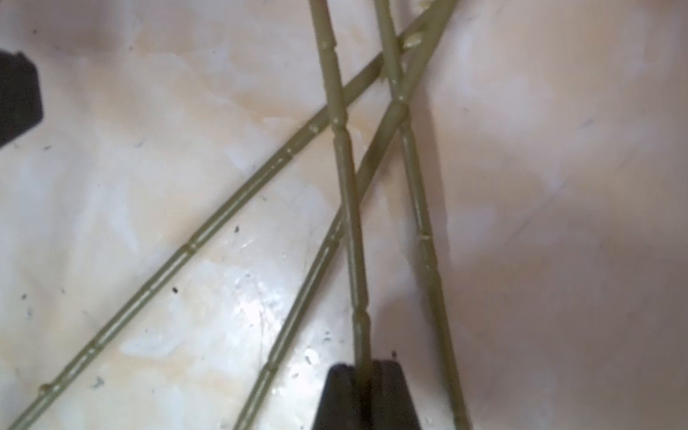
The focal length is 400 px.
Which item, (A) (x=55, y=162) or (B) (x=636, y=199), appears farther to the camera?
(A) (x=55, y=162)

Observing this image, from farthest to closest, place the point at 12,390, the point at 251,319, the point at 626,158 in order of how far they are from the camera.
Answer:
the point at 12,390 → the point at 251,319 → the point at 626,158

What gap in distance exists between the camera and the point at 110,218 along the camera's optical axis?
0.418 ft

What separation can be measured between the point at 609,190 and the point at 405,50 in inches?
2.39

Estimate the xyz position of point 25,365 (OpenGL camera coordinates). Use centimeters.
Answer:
(-10.3, -4.5, -14.0)

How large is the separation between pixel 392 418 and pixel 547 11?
94 millimetres

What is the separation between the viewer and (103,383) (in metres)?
0.135

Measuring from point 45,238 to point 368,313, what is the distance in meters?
0.105

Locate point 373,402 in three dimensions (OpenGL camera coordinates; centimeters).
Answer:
(0.6, -3.5, -8.5)

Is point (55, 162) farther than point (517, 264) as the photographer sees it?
Yes

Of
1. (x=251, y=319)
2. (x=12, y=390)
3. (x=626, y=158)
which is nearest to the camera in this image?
(x=626, y=158)

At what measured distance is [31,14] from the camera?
0.410 feet

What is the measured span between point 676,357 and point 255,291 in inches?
4.32

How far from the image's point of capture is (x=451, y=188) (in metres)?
0.105

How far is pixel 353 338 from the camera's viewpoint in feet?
0.364

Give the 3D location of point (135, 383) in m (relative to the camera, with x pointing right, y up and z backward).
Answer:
(-0.064, -0.048, -0.132)

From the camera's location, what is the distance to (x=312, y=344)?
118 mm

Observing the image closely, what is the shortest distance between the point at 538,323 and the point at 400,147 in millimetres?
55

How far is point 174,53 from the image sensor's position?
11.6 centimetres

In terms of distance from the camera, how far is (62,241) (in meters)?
0.132

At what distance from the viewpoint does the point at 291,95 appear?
0.110m

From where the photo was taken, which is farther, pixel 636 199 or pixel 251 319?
pixel 251 319

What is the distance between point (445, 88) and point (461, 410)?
80 mm
